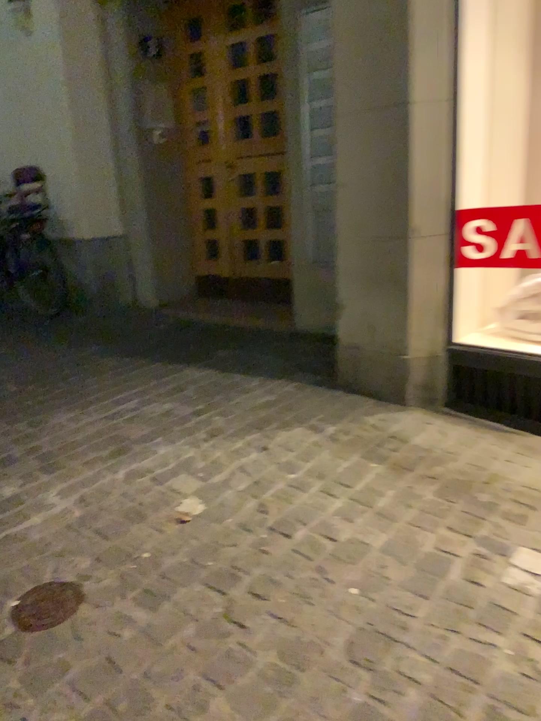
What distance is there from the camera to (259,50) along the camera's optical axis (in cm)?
393

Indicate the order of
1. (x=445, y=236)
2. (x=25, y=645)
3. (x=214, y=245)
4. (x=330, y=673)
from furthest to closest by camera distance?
(x=214, y=245) > (x=445, y=236) > (x=25, y=645) > (x=330, y=673)

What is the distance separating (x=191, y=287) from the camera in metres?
4.82

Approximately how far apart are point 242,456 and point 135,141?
290 cm

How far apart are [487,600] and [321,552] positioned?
473 millimetres

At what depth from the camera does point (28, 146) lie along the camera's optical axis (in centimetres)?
443

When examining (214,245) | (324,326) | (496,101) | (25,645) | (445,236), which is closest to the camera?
(25,645)

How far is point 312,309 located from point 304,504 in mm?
1747

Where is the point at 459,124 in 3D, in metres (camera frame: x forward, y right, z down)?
(2.66, 0.85, -1.03)

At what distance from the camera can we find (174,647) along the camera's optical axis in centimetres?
145

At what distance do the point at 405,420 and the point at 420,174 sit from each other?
1.05 meters

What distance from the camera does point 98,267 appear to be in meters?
4.45

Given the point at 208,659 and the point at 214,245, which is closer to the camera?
the point at 208,659

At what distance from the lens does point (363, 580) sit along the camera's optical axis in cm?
165

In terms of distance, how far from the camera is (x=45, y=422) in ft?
8.98

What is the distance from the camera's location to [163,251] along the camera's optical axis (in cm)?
466

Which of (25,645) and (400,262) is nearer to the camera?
(25,645)

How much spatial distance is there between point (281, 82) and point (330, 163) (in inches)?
30.4

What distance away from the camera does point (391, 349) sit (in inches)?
107

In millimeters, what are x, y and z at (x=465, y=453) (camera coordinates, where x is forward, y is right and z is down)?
(2316, 763, 394)

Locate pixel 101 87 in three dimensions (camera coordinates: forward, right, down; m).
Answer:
(4.18, -1.18, -1.87)

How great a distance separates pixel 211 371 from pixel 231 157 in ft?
5.92

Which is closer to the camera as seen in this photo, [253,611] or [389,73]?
[253,611]
